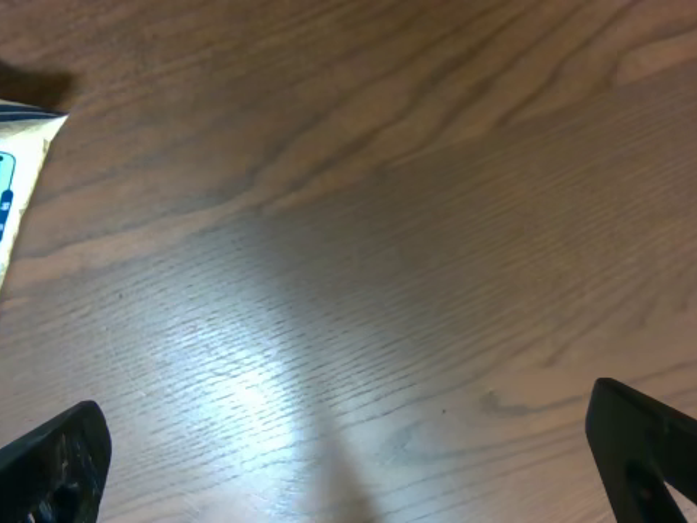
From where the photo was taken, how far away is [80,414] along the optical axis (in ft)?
0.280

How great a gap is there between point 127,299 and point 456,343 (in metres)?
0.210

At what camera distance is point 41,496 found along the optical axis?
0.073 m

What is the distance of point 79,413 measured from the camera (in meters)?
0.085

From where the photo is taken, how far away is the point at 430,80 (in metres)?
0.261

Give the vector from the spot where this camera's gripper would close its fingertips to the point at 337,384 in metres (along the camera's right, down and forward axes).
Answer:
(-0.004, 0.047, 0.217)

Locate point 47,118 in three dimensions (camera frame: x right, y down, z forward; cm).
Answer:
(-13.9, -6.6, 21.2)

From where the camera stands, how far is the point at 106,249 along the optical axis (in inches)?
9.97

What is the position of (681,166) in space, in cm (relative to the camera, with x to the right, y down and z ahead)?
(22.0, -6.3, 31.5)

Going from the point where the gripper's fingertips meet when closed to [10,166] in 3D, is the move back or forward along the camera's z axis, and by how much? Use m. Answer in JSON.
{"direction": "forward", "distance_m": 0.109}

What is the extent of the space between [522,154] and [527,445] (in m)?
0.223

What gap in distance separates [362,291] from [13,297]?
0.197 metres

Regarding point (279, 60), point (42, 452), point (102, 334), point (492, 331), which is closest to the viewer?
point (42, 452)

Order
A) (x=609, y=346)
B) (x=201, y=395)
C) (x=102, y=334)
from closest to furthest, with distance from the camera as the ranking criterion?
1. (x=102, y=334)
2. (x=201, y=395)
3. (x=609, y=346)

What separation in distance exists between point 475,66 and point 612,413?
0.224 m

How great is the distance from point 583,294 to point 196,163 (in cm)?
26.8

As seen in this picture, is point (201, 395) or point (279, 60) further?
point (201, 395)

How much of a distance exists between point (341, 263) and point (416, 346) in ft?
0.261

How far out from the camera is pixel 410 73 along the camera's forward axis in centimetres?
25.8

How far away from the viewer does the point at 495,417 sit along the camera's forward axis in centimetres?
35.1

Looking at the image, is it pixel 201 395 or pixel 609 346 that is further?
pixel 609 346

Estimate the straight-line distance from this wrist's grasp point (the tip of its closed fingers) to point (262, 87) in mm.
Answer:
200

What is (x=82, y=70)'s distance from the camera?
224 millimetres

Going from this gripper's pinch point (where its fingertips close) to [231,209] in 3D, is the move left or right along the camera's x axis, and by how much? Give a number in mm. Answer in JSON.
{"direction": "left", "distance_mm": 62}

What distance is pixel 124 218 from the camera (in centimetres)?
25.0

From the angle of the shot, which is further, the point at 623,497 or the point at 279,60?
the point at 279,60

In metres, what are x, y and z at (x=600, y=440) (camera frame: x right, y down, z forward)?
(0.049, 0.035, 0.093)
